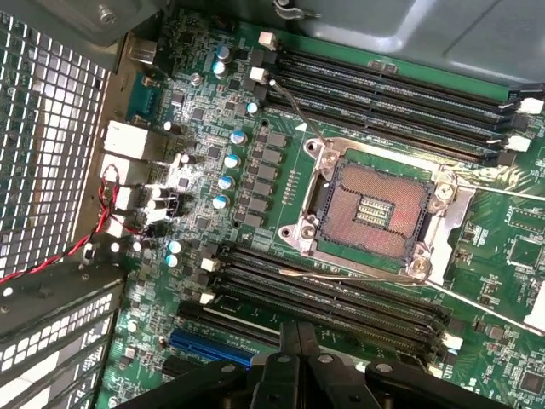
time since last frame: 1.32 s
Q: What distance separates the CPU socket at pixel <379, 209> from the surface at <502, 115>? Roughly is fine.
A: 9 centimeters
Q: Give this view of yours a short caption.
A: Green motherboard inside a metal computer case
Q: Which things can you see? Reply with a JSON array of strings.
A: ["green motherboard", "processor socket", "black memory slots", "blue slot", "red and black wires", "perforated metal panel", "metal case", "black gripper"]
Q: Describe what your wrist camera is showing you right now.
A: I'm looking into a metal computer case with a green motherboard inside. An open processor socket sits between two banks of long black slots, and red and black wires run along the left side near a perforated metal panel. Part of a black gripper is visible at the bottom edge.
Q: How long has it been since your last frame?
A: It has been 1.32 s since my last frame.
